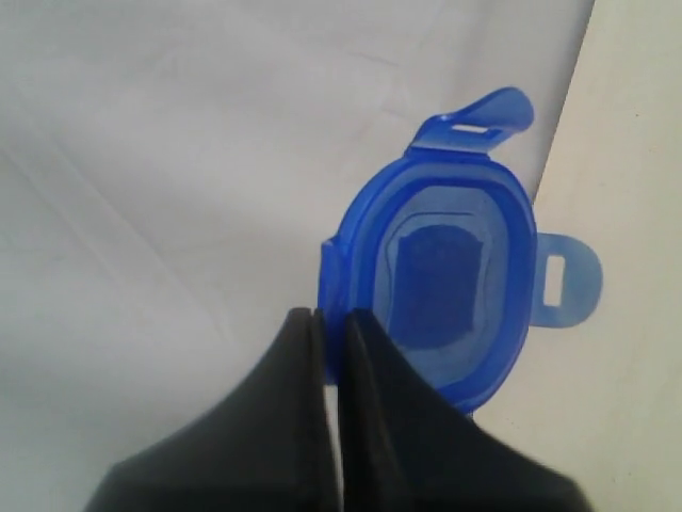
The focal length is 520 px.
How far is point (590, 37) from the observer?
0.524 meters

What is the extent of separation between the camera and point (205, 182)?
0.421 meters

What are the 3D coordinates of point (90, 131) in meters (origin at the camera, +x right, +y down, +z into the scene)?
(-0.186, -0.075, 0.396)

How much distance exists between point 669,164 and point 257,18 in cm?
34.0

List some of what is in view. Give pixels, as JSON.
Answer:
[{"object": "lid", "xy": [448, 282]}]

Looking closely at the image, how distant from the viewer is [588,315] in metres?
0.401

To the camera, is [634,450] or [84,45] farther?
[84,45]

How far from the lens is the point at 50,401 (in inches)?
14.85

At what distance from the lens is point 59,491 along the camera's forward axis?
375 millimetres

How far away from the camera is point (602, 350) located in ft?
1.251

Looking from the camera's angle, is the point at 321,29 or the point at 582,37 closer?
the point at 321,29

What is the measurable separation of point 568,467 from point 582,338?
9.2 centimetres

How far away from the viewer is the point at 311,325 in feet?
0.368

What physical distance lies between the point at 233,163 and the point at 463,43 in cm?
25.0

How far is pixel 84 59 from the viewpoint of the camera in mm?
397

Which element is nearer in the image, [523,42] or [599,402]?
[599,402]

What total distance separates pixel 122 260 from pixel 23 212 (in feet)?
0.241

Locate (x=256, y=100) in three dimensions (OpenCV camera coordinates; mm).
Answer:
(-69, -109, 437)
